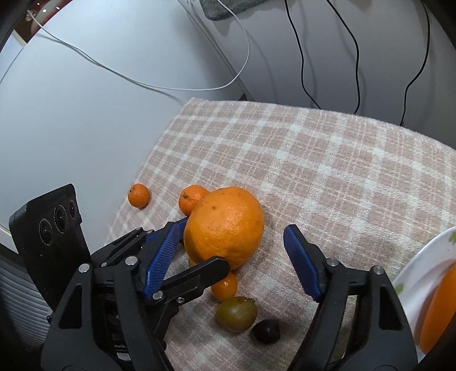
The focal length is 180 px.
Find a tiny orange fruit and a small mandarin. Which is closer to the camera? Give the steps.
Tiny orange fruit: at (225, 287), depth ≈ 12.8 cm
Small mandarin: at (191, 198), depth ≈ 18.0 cm
Depths: 12.8 < 18.0
Answer: tiny orange fruit
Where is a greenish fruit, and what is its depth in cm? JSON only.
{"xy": [236, 313], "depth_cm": 10.6}
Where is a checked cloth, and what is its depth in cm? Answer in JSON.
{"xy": [341, 159], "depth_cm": 14.4}
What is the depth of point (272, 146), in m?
0.19
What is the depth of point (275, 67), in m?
0.34
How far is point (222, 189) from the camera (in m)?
0.14
